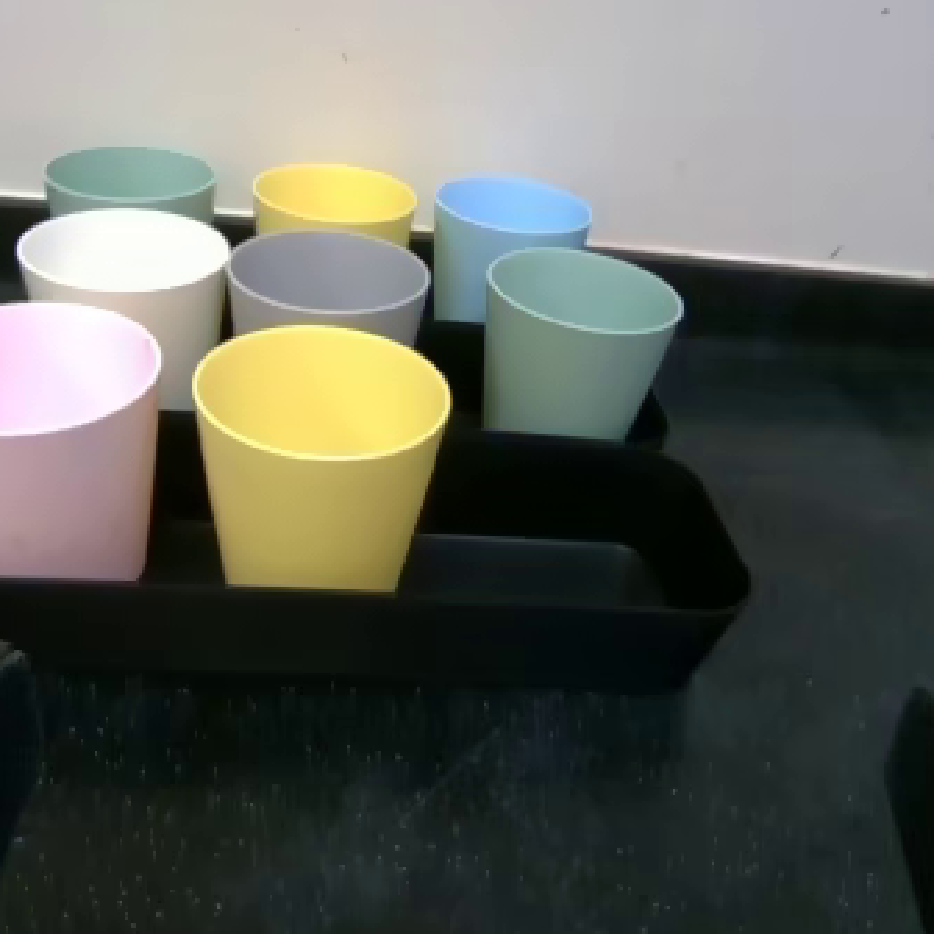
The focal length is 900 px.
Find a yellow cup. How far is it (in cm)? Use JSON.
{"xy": [321, 398], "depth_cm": 29.2}
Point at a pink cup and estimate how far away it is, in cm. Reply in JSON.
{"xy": [20, 384], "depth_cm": 28.3}
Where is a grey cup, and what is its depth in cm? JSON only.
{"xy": [309, 276], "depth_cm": 36.0}
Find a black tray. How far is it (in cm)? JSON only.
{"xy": [551, 507], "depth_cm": 34.5}
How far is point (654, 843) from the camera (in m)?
0.249
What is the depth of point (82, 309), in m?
0.281
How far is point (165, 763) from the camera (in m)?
0.254
